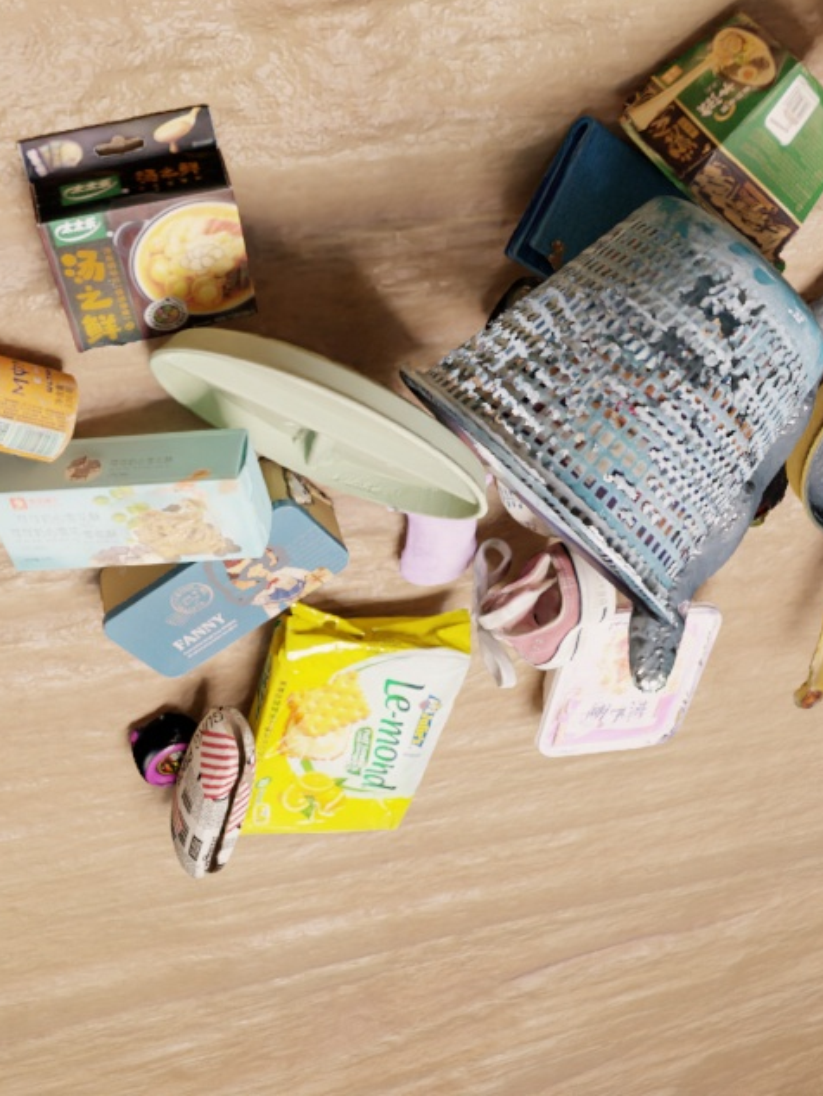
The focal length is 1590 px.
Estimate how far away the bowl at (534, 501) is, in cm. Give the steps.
Opposite edges: (480, 458), (592, 528)
True size ≈ 9.8 cm
Size in pixels = √((592 - 480)² + (528 - 458)²) = 132 px
Distance = focal length × true size / size in pixels = 1590 × 9.8 / 132 = 118.0 cm
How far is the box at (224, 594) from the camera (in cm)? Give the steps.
Opposite edges: (115, 643), (330, 500)
True size ≈ 18.4 cm
Size in pixels = √((330 - 115)² + (643 - 500)²) = 258 px
Distance = focal length × true size / size in pixels = 1590 × 18.4 / 258 = 113.4 cm
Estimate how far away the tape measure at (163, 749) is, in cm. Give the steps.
Opposite edges: (163, 711), (163, 787)
True size ≈ 6.0 cm
Size in pixels = 787 - 711 = 76 px
Distance = focal length × true size / size in pixels = 1590 × 6.0 / 76 = 125.5 cm
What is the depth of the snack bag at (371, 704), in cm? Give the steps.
Opposite edges: (305, 604), (305, 833)
True size ≈ 18.5 cm
Size in pixels = 833 - 604 = 229 px
Distance = focal length × true size / size in pixels = 1590 × 18.5 / 229 = 128.4 cm
